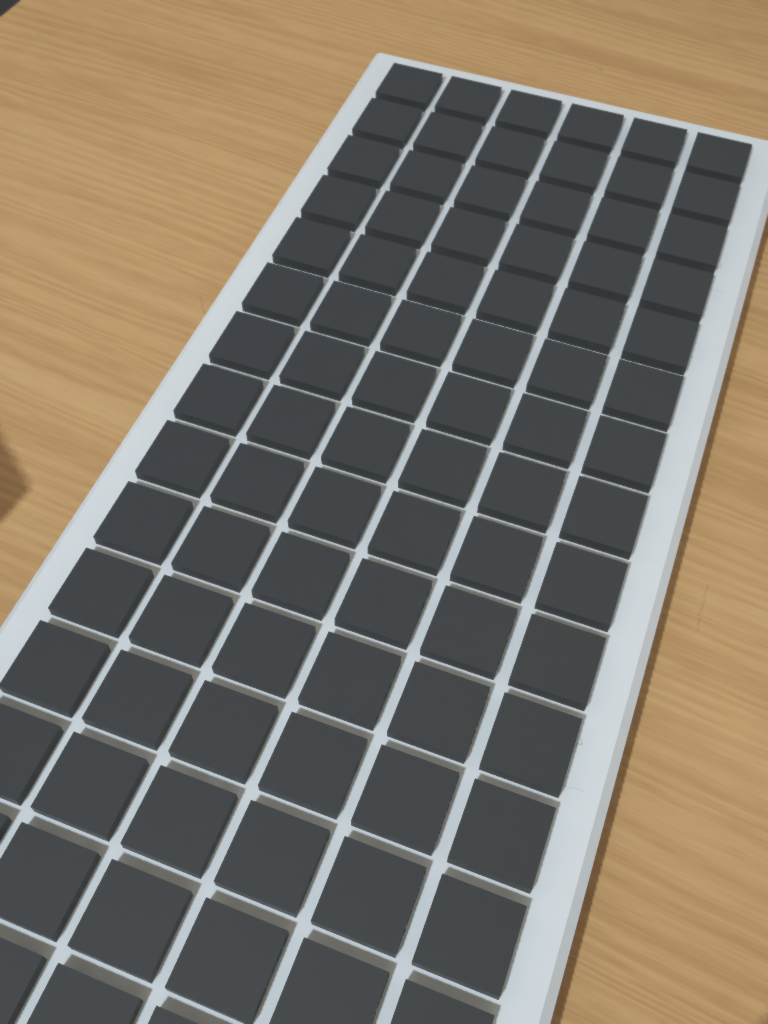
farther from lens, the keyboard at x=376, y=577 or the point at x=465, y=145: The point at x=465, y=145.
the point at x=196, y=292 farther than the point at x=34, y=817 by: 97mm.
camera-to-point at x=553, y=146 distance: 307mm.
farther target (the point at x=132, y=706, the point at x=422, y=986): The point at x=132, y=706.
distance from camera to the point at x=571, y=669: 215mm.
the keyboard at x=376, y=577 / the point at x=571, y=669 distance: 45mm.
